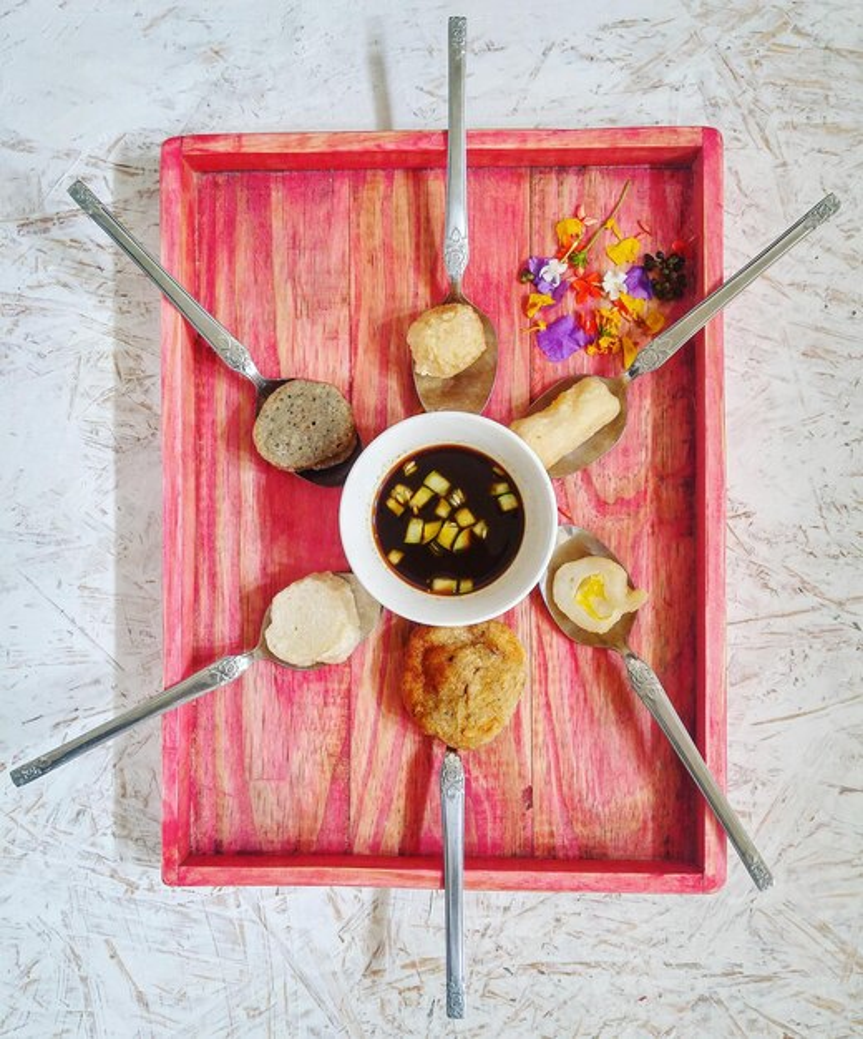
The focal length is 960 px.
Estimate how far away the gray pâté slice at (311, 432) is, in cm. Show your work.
Edges: (252, 431), (356, 431)
True size across the line of sight ≈ 5.3 cm
Size in pixels = 356 - 252 = 104 px
Distance = focal length * true size / size in pixels = 960 * 5.3 / 104 = 48.9 cm
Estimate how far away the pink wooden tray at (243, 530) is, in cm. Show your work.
Edges: (434, 131), (434, 890)
True size across the line of sight ≈ 39.6 cm
Size in pixels = 890 - 131 = 759 px
Distance = focal length * true size / size in pixels = 960 * 39.6 / 759 = 50.1 cm
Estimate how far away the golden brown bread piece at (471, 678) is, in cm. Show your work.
Edges: (464, 627), (464, 751)
True size across the line of sight ≈ 6.2 cm
Size in pixels = 751 - 627 = 124 px
Distance = focal length * true size / size in pixels = 960 * 6.2 / 124 = 48.0 cm
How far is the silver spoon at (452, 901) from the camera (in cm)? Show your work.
Edges: (452, 751), (452, 1018)
True size across the line of sight ≈ 13.3 cm
Size in pixels = 1018 - 751 = 267 px
Distance = focal length * true size / size in pixels = 960 * 13.3 / 267 = 47.8 cm
